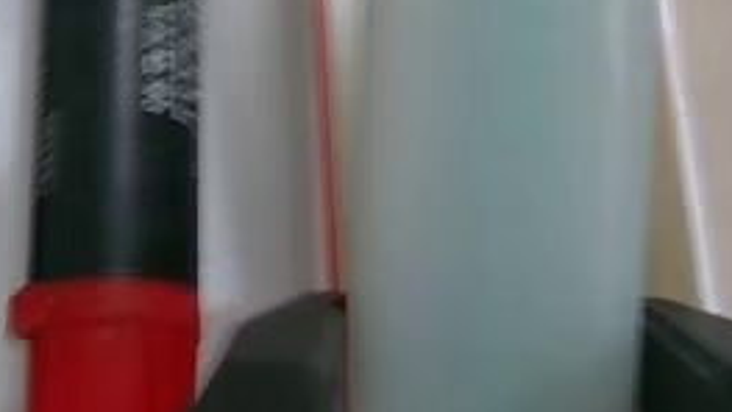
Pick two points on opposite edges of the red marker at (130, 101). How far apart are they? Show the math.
Real size ≈ 1.6 cm
Opposite edges: (41, 101), (200, 102)
Apparent size = √((200 - 41)² + (102 - 101)²) = 159 px
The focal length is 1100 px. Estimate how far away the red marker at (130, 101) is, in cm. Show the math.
Depth = focal length · real size / apparent size = 1100 · 1.6 / 159 = 11.1 cm
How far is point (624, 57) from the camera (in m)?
0.091
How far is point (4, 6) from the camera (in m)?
0.134
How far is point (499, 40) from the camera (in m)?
0.089
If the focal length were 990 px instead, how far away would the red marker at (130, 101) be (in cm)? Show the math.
Depth = focal length · real size / apparent size = 990 · 1.6 / 159 = 10.0 cm
